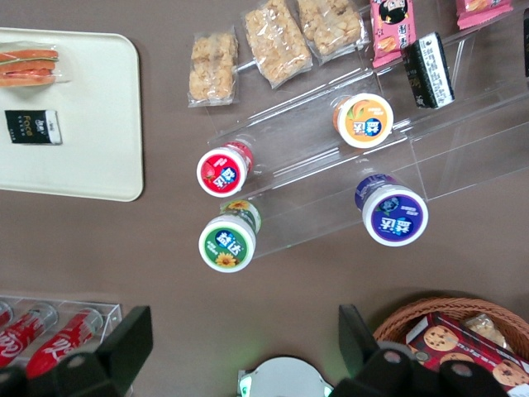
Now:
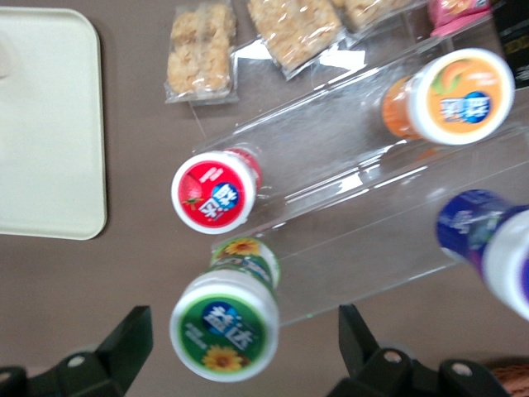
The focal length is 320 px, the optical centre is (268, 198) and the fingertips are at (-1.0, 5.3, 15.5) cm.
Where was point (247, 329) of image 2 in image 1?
[238, 244]
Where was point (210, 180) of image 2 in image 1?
[219, 165]
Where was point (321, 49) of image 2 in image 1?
[297, 71]
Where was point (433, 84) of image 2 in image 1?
[348, 113]
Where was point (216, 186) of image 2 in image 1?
[223, 169]
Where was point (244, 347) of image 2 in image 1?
[236, 254]
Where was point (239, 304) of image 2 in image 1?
[234, 232]
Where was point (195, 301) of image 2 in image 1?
[212, 230]
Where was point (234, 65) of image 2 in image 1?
[236, 78]
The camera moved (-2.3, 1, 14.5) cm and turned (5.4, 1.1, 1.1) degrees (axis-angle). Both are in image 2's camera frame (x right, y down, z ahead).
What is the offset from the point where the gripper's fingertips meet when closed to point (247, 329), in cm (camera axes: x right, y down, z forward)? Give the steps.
Match in image 1: (238, 244)
Lens distortion: small
With the camera's turn undone = (238, 244) rotated by (-5.4, -1.1, -1.1) degrees = (232, 276)
Parallax in y = 276 - 329 = -53 px
Pixels from centre = 276 - 198 = 78 px
Depth = (focal length * move down - pixels from centre * move ahead) / parallax = (320 * 1 - 78 * 14.5) / (-53) = (320 - 1131) / (-53) = -811 / (-53) = 15.3 cm
Right of the camera = (x - centre x) * depth / focal length = (247 - 268) * 15.3 / 320 = -1.0 cm
Down from the camera = (y - centre y) * depth / focal length = (329 - 198) * 15.3 / 320 = 6.3 cm
From the fingertips = (right, down, depth) - fingertips = (-1.0, 6.3, 15.3) - (-1.0, 5.3, 15.5) = (0.0, 1.0, -0.2) cm
Would closing now pinch that exact spot? yes
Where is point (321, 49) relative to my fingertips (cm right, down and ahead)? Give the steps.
Match in image 1: (297, 71)
Lens distortion: small
With the camera's turn undone = (297, 71) rotated by (-5.4, -1.1, -1.1) degrees = (288, 104)
Parallax in y = 104 - 49 = 55 px
Pixels from centre = 104 - 198 = -94 px
Depth = (focal length * move down - pixels from centre * move ahead) / parallax = (320 * 1 - (-94) * 14.5) / 55 = (320 - (-1363)) / 55 = 1683 / 55 = 30.6 cm
Right of the camera ≈ 5.2 cm
Down from the camera ≈ -14.4 cm
From the fingertips = (right, down, depth) - fingertips = (5.2, -14.4, 30.6) - (-1.0, 5.3, 15.5) = (6.2, -19.7, 15.1) cm
Would closing now pinch that exact spot? no
